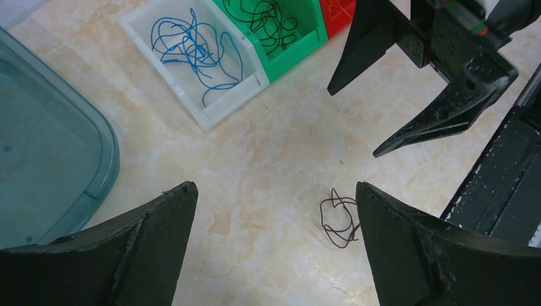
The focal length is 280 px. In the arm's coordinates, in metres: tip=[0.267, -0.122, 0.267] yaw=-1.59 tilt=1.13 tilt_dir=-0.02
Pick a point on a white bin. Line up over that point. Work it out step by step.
White bin: at (224, 101)
Where the gripper would land: (272, 212)
Offset right in the image ≈ -0.070 m
Offset up in the image ≈ 0.149 m
Image right, in the arm's axes = (cos(yaw), sin(yaw)) = (cos(-1.59), sin(-1.59)) = (-0.019, -1.000)
Image up, in the arm's axes = (-sin(yaw), cos(yaw)) = (1.000, -0.019)
Move = offset right × image right + offset up × image up = -0.070 × (-0.019, -1.000) + 0.149 × (1.000, -0.019) = (0.150, 0.067) m
Target = tip + move = (0.267, -0.122) + (0.150, 0.067) = (0.417, -0.055) m
Distance to move = √(0.150² + 0.067²) = 0.164 m
Lined up to begin with (within 0.02 m)? 0.164 ≥ 0.02, so no
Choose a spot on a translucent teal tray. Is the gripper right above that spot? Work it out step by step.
Translucent teal tray: at (59, 145)
Where the gripper would land: (272, 212)
Offset right in the image ≈ -0.313 m
Offset up in the image ≈ 0.092 m
Image right, in the arm's axes = (cos(yaw), sin(yaw)) = (cos(-1.59), sin(-1.59)) = (-0.019, -1.000)
Image up, in the arm's axes = (-sin(yaw), cos(yaw)) = (1.000, -0.019)
Move = offset right × image right + offset up × image up = -0.313 × (-0.019, -1.000) + 0.092 × (1.000, -0.019) = (0.098, 0.311) m
Target = tip + move = (0.267, -0.122) + (0.098, 0.311) = (0.365, 0.189) m
Distance to move = √(0.098² + 0.311²) = 0.326 m
Lined up (within 0.02 m)? 0.326 ≥ 0.02, so no
